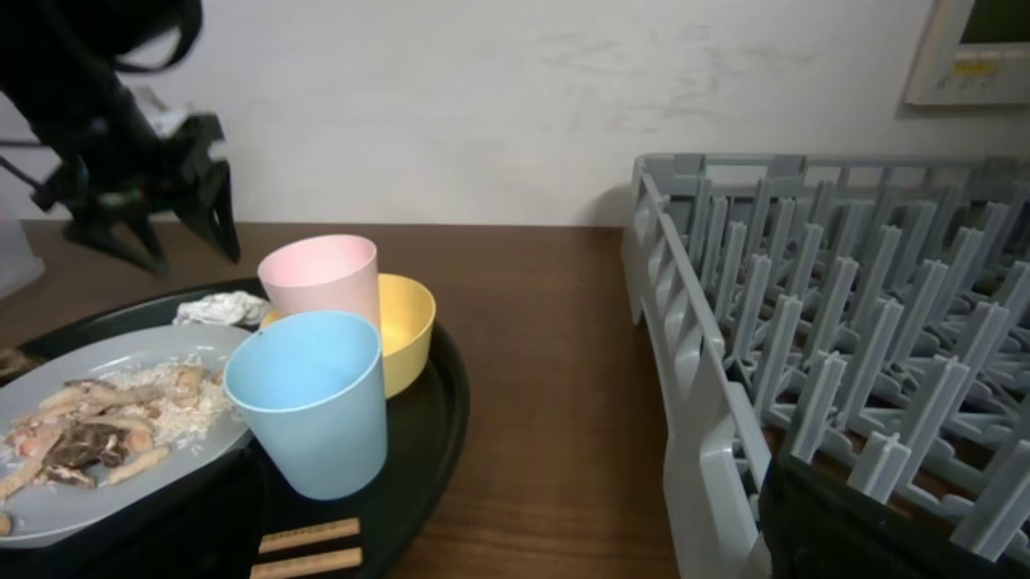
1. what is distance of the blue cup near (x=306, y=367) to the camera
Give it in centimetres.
30.2 cm
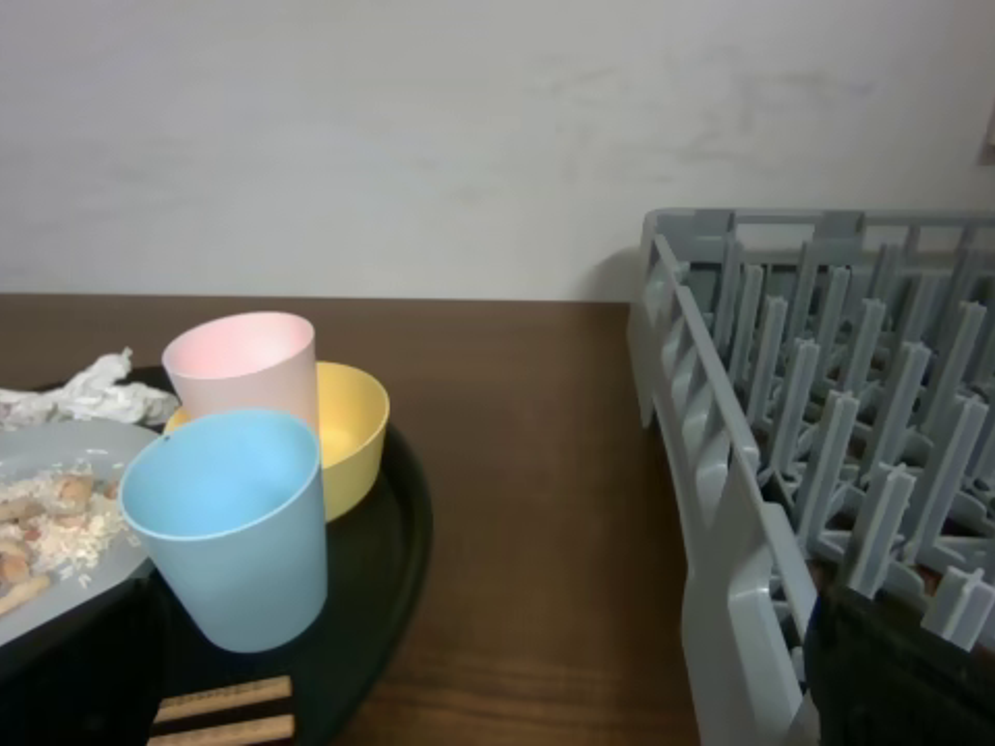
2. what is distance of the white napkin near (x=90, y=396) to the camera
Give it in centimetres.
43.4 cm
